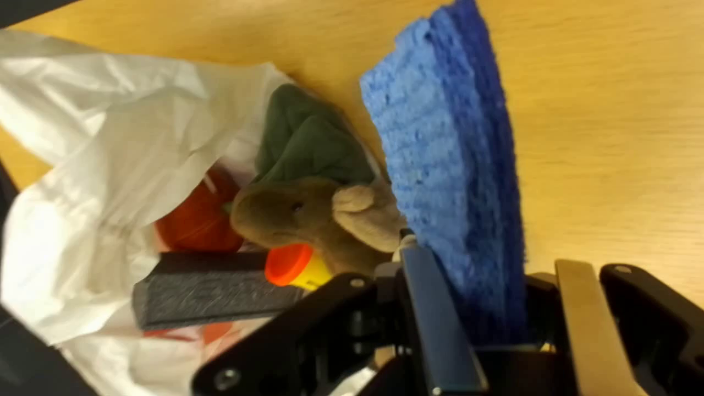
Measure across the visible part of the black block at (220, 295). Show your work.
Real size ≈ 5.4 cm
Opposite edges: (215, 251), (223, 322)
Apparent size = √((223 - 215)² + (322 - 251)²) = 71 px
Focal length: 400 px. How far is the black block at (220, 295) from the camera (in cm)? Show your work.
Distance = focal length · real size / apparent size = 400 · 5.4 / 71 = 30.4 cm
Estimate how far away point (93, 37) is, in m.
0.344
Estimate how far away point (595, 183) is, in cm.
24.1
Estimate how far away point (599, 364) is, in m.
0.077
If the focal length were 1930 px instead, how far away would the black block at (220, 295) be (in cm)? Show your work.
Distance = focal length · real size / apparent size = 1930 · 5.4 / 71 = 146.8 cm
